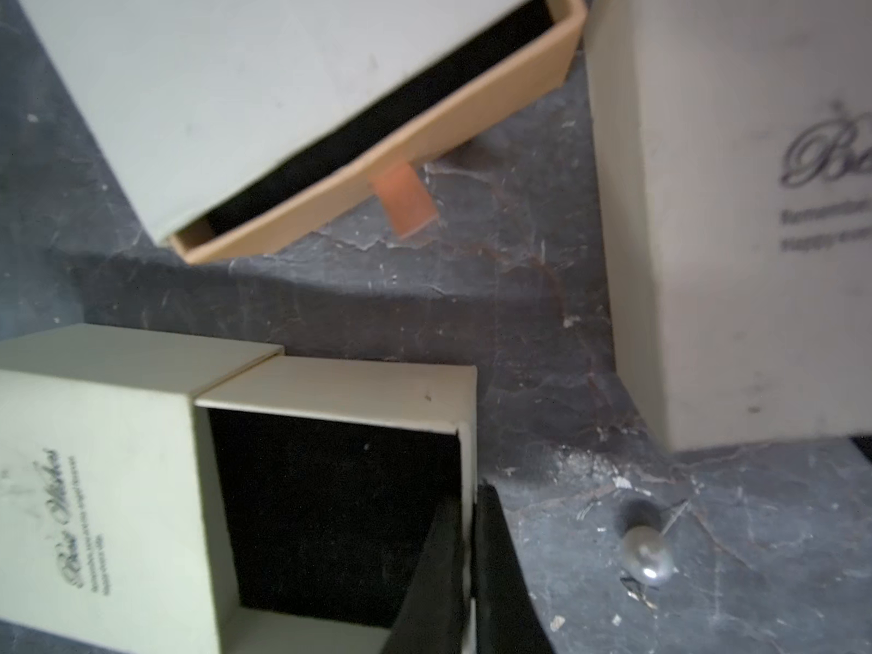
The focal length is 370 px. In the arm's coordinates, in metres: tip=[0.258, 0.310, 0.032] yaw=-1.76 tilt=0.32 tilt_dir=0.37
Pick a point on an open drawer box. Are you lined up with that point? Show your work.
Open drawer box: pixel (78, 480)
Spot straight below the gripper: (476, 475)
Error right in the picture ≈ -0.095 m
Error up in the picture ≈ 0.012 m
Picture right, in the arm's axes = (cos(yaw), sin(yaw)) = (cos(-1.76), sin(-1.76)) = (-0.188, -0.982)
Picture up, in the arm's axes = (-sin(yaw), cos(yaw)) = (0.982, -0.188)
Move = error right × picture right + error up × picture up = -0.095 × (-0.188, -0.982) + 0.012 × (0.982, -0.188) = (0.030, 0.091) m
Target = tip + move = (0.258, 0.310) + (0.030, 0.091) = (0.288, 0.401) m
Length of the move = √(0.030² + 0.091²) = 0.096 m
Lined up (within 0.02 m)? 0.096 ≥ 0.02, so no
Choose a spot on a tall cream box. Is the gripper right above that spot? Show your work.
Tall cream box: pixel (797, 255)
Spot straight below the gripper: (476, 475)
Error right in the picture ≈ 0.054 m
Error up in the picture ≈ 0.066 m
Picture right, in the arm's axes = (cos(yaw), sin(yaw)) = (cos(-1.76), sin(-1.76)) = (-0.188, -0.982)
Picture up, in the arm's axes = (-sin(yaw), cos(yaw)) = (0.982, -0.188)
Move = error right × picture right + error up × picture up = 0.054 × (-0.188, -0.982) + 0.066 × (0.982, -0.188) = (0.055, -0.065) m
Target = tip + move = (0.258, 0.310) + (0.055, -0.065) = (0.313, 0.245) m
Length of the move = √(0.055² + (-0.065)²) = 0.085 m
Lined up (within 0.02 m)? 0.085 ≥ 0.02, so no
